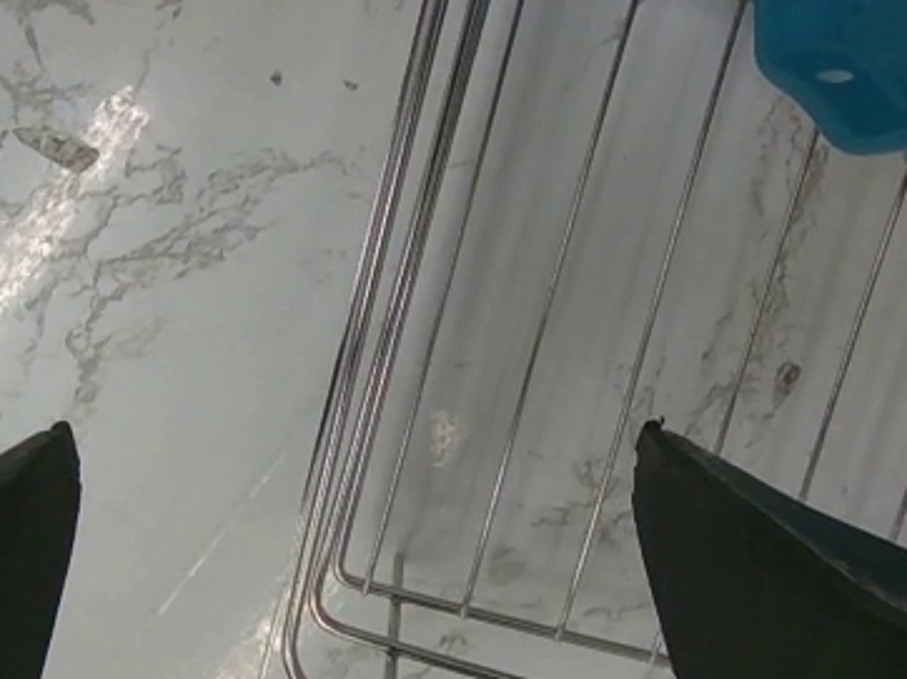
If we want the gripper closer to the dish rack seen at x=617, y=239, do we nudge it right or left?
right
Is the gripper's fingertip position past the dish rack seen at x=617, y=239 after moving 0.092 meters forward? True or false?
false
